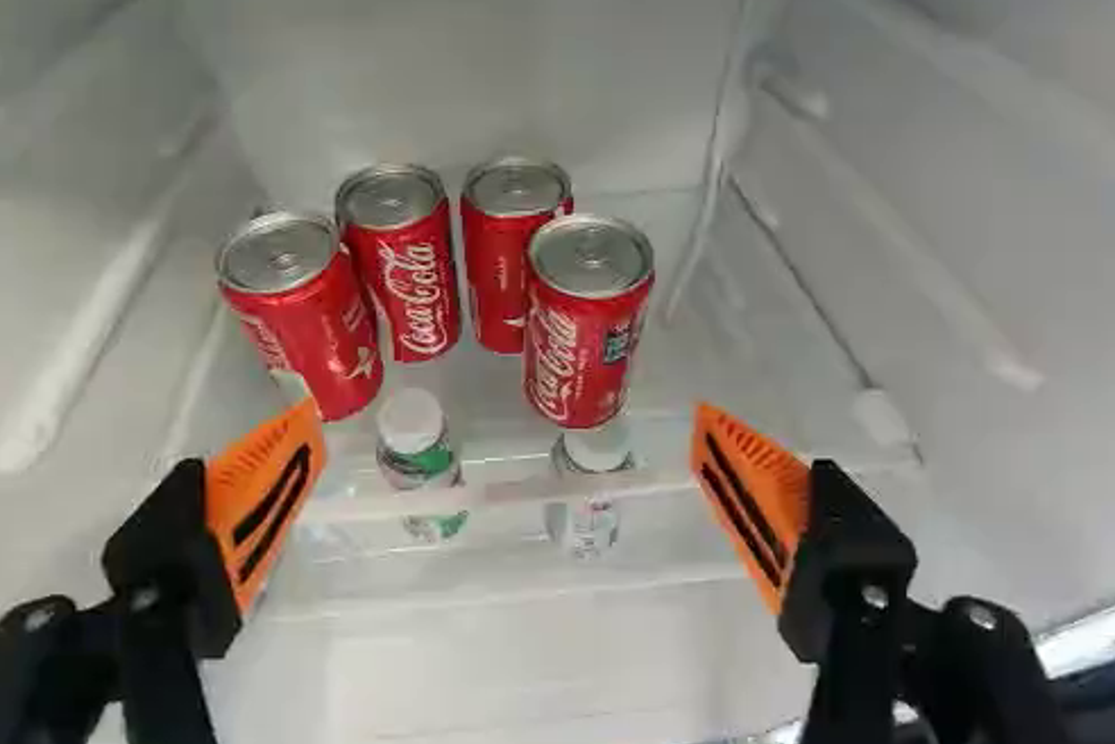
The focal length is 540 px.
Q: Which one is deeper in the image, the fridge @ column 844, row 17 or the red can @ column 592, row 266?
1: the red can
2: the fridge
A: 2
Q: From the camera, how far is the door-rack can @ column 513, row 196?
1: 26.5 cm
2: 80.5 cm
3: 46.2 cm
4: 140.3 cm
A: 1
Q: How wide is the red can @ column 592, row 266, so I know how far to open the claw?
1: 2.3 cm
2: 4.9 cm
3: 3.4 cm
A: 2
